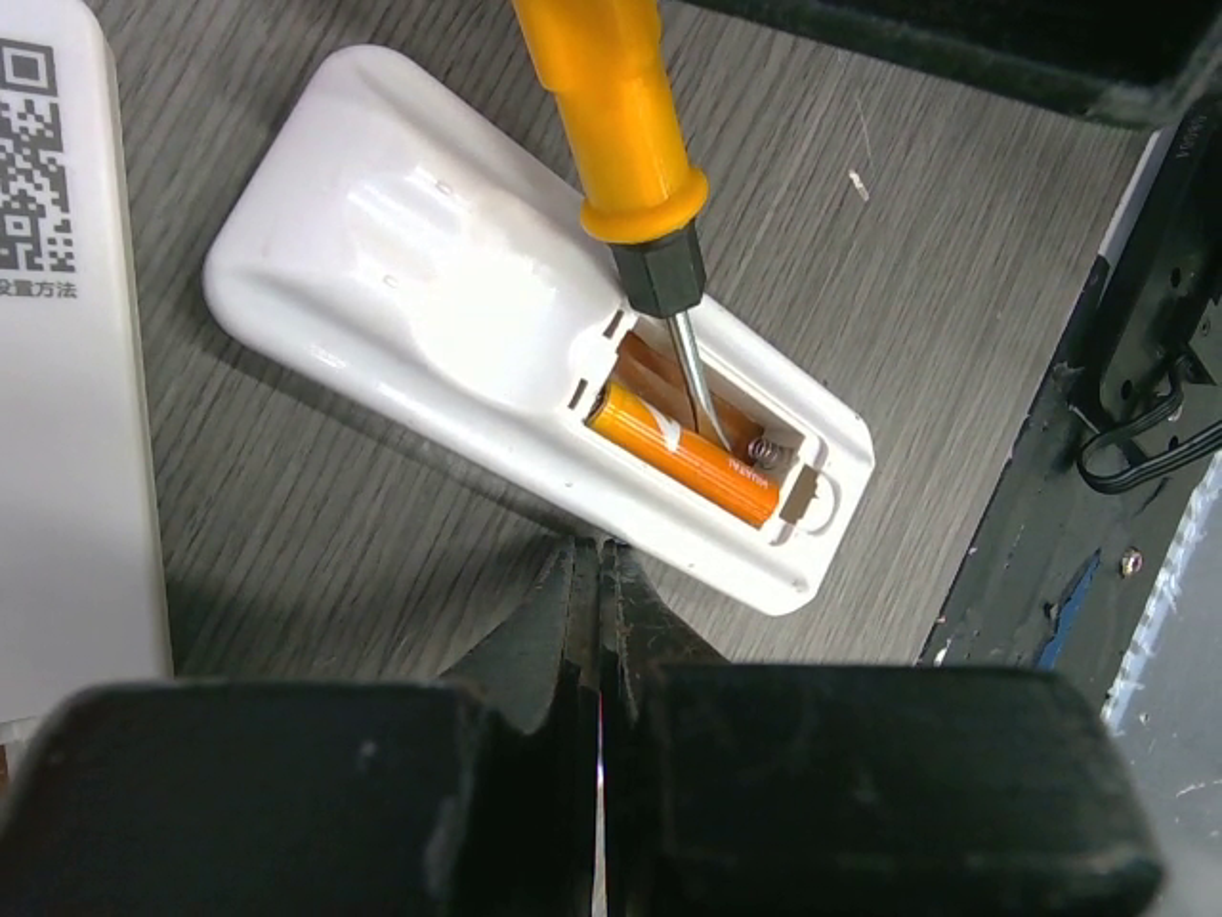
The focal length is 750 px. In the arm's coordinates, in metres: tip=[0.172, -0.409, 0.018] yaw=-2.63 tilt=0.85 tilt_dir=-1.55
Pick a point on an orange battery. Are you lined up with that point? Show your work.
Orange battery: at (634, 425)
Spot straight below the gripper: (584, 548)
Error right in the image ≈ -0.001 m
Error up in the image ≈ 0.027 m
Image right, in the arm's axes = (cos(yaw), sin(yaw)) = (cos(-2.63), sin(-2.63)) = (-0.872, -0.490)
Image up, in the arm's axes = (-sin(yaw), cos(yaw)) = (0.490, -0.872)
Move = error right × image right + error up × image up = -0.001 × (-0.872, -0.490) + 0.027 × (0.490, -0.872) = (0.014, -0.023) m
Target = tip + move = (0.172, -0.409) + (0.014, -0.023) = (0.186, -0.432) m
Distance to move = √(0.014² + (-0.023)²) = 0.027 m
Lined up (within 0.02 m)? 0.027 ≥ 0.02, so no
